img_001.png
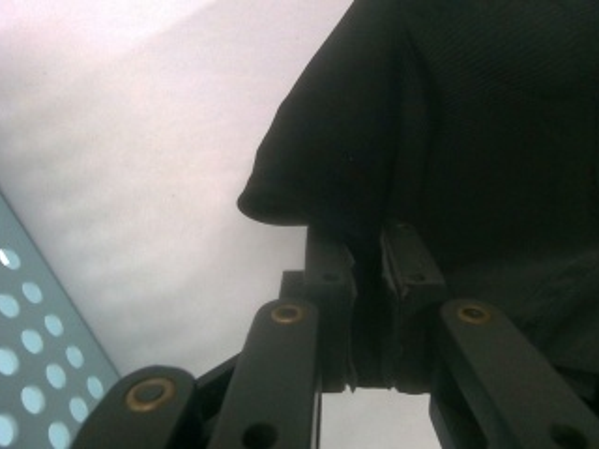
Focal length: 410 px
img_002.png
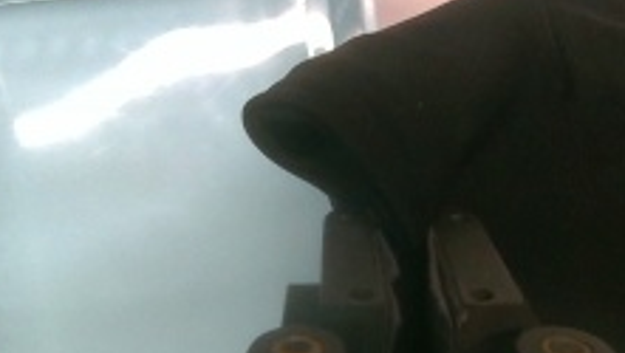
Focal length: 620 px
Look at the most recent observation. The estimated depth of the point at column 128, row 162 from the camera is 29.5 cm.
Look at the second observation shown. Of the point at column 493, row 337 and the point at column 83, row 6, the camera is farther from the point at column 83, row 6.
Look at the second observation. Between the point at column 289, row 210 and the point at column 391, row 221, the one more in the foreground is the point at column 391, row 221.
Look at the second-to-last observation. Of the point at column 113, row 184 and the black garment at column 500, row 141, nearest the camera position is the black garment at column 500, row 141.
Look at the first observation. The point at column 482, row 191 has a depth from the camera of 15.7 cm.
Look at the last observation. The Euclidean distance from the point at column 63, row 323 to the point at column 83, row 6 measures 15.1 cm.
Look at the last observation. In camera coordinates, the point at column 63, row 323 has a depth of 30.1 cm.
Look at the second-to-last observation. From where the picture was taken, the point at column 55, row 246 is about 18.3 cm away.
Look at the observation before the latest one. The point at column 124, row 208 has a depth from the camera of 18.4 cm.
